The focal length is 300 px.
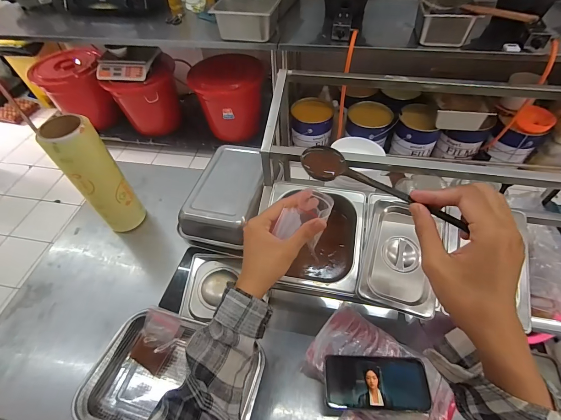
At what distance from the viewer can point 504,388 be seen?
0.780ft

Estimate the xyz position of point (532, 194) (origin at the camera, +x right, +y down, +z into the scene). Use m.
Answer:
(0.526, -0.033, 0.621)

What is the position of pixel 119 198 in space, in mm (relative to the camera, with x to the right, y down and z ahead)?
(-396, -28, 734)

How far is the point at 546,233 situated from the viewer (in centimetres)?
58.9

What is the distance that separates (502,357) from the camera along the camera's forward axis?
0.227 m

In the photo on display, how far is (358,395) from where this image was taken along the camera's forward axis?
0.486m

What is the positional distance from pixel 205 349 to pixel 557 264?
616mm

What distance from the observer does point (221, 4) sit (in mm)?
1567

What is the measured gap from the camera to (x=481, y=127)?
5.798 ft

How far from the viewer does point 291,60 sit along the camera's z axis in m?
2.191

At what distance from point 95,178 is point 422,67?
1.915m

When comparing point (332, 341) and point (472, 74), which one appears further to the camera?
point (472, 74)

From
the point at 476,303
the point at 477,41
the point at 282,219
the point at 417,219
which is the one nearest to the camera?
the point at 476,303

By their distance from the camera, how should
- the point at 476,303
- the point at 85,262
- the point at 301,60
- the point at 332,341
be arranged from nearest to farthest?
1. the point at 476,303
2. the point at 332,341
3. the point at 85,262
4. the point at 301,60

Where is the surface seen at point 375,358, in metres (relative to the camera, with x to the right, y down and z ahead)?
(0.166, 0.259, 0.519)

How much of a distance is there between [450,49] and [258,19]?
929 millimetres

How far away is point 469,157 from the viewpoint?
190.5cm

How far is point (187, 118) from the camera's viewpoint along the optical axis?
220.4 centimetres

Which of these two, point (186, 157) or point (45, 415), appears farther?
point (186, 157)

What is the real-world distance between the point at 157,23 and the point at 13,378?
2043 millimetres

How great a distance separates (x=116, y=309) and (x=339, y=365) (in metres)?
0.510

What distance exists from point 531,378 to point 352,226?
0.957 ft

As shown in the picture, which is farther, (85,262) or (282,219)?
(85,262)
